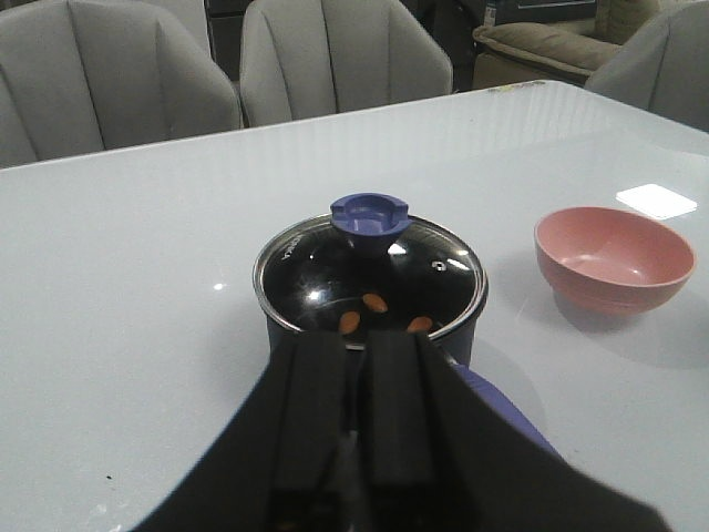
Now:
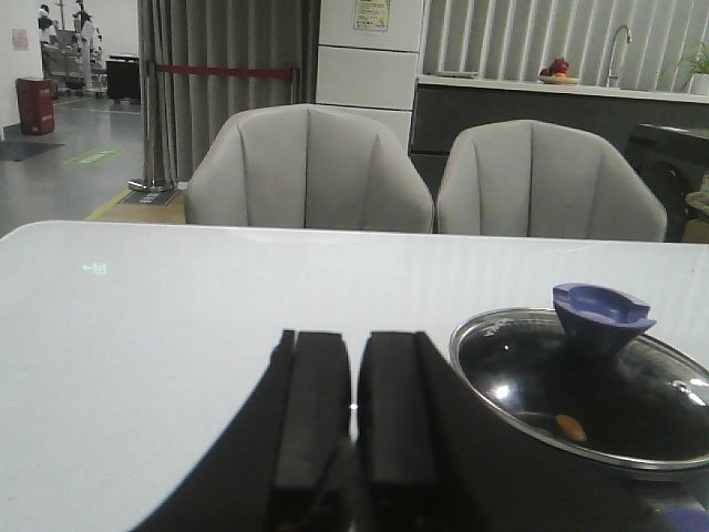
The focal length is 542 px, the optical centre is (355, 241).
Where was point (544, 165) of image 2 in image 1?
[338, 29]
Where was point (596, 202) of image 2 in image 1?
[391, 60]
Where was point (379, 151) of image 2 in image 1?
[164, 42]
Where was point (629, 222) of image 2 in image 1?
[422, 75]
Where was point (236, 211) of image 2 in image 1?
[14, 140]
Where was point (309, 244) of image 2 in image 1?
[108, 170]
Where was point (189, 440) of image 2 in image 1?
[24, 424]
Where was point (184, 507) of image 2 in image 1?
on the gripper
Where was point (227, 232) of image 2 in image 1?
[8, 175]
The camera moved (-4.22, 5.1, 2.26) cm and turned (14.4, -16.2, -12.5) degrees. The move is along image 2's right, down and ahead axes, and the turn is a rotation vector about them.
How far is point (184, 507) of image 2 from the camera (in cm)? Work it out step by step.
In image 1: it moves with the camera, so can't triangulate
Depth ≈ 6.5 cm
